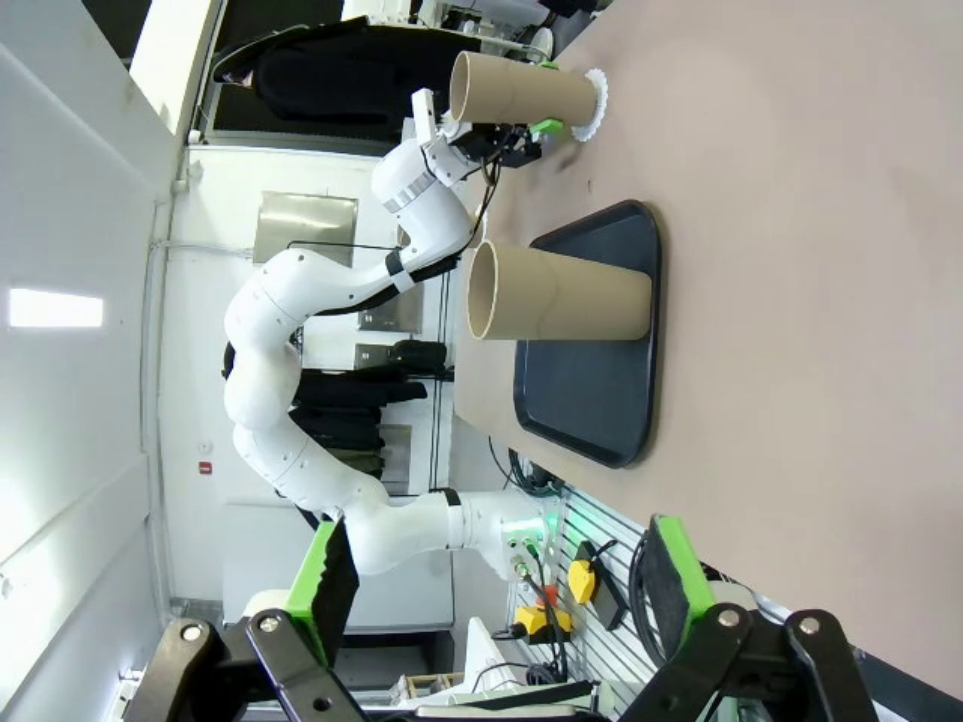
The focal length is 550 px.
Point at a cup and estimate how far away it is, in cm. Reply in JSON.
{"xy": [530, 294], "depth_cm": 43.2}
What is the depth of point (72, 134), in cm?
207.9
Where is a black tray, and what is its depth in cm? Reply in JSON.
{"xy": [583, 391], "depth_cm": 61.4}
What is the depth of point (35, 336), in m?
2.051
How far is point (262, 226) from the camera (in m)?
3.951
